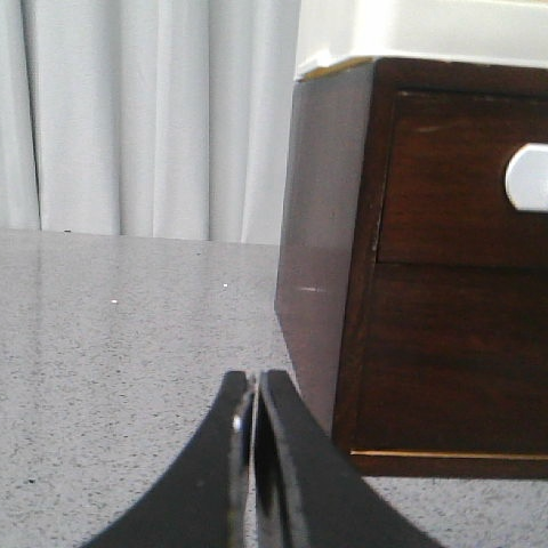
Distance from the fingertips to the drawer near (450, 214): 18.4 cm.
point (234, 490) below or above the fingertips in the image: Below.
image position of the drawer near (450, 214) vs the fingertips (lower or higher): Higher.
